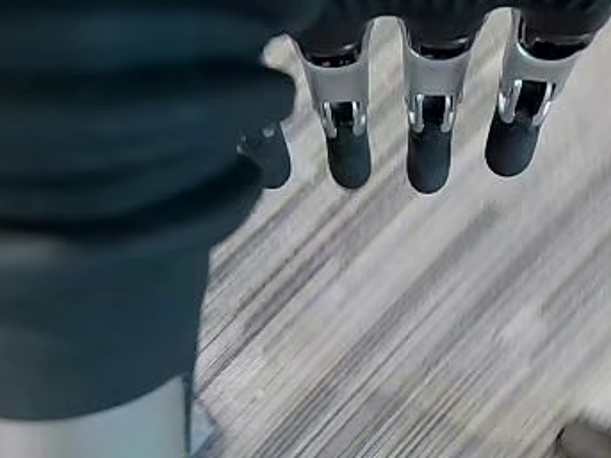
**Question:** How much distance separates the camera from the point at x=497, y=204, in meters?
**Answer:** Roughly 0.636 meters.

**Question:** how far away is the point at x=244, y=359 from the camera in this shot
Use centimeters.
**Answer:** About 65.9 centimeters from the camera.

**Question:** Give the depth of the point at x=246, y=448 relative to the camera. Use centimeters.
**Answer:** Roughly 62.0 centimeters from the viewpoint.

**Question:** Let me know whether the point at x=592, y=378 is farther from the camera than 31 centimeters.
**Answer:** yes

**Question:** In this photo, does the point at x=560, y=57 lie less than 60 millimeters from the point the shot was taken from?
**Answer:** no

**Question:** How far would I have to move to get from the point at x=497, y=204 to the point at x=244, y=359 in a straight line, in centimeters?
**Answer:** About 34.5 centimeters.

